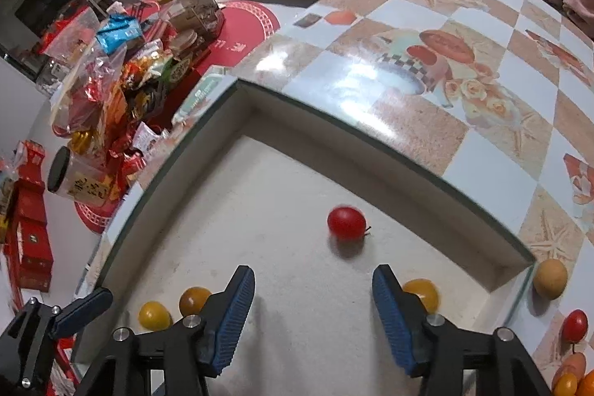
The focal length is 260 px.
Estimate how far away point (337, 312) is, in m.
0.131
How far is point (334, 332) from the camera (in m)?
0.128
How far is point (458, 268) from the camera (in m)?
0.126
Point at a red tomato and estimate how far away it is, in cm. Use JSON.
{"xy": [347, 222], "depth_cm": 12.8}
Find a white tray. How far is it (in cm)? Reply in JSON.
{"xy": [313, 384], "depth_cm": 12.1}
